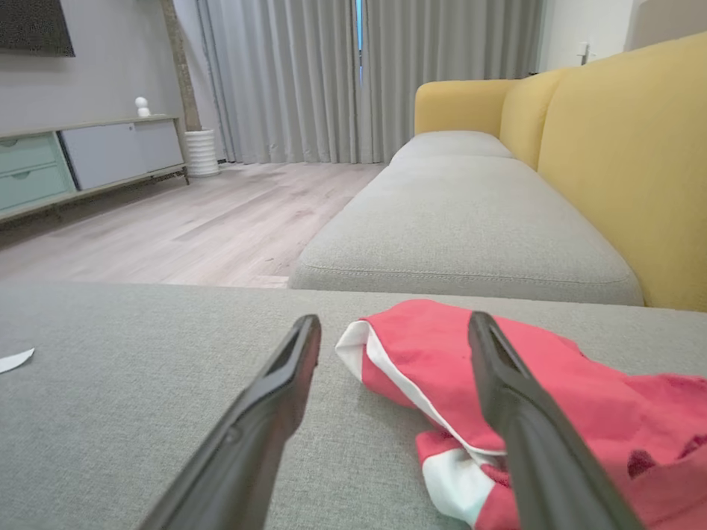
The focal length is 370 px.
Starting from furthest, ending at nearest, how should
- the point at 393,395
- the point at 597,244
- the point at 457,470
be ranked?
the point at 597,244
the point at 393,395
the point at 457,470

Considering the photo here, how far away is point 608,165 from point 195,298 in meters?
0.802

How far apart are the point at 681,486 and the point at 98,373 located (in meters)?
0.364

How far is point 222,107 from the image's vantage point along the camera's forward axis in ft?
12.407

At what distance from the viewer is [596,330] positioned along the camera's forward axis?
0.317m

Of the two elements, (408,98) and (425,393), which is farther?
(408,98)

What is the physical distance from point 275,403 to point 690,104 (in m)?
0.680

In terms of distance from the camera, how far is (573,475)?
56mm

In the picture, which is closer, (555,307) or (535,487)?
(535,487)

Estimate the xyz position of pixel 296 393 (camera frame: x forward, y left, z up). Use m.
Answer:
(0.082, 0.013, -0.029)

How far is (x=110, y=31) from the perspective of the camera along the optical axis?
2.685 m

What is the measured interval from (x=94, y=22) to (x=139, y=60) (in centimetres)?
36.8

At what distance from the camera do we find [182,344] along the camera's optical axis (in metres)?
0.323

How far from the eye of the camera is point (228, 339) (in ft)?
1.078

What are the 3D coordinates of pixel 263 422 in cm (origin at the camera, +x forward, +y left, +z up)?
(7.1, 1.7, -3.1)

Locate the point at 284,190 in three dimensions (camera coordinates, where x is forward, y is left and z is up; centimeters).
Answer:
(267.8, 47.8, 51.3)

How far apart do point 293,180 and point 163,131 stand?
0.918 meters

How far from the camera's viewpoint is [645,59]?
672 millimetres

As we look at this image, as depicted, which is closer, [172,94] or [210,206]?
[210,206]

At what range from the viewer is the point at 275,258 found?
1.508 metres

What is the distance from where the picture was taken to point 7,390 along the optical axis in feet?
0.931

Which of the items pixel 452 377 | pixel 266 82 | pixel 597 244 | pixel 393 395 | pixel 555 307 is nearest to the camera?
pixel 452 377

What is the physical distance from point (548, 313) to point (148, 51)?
355.2cm
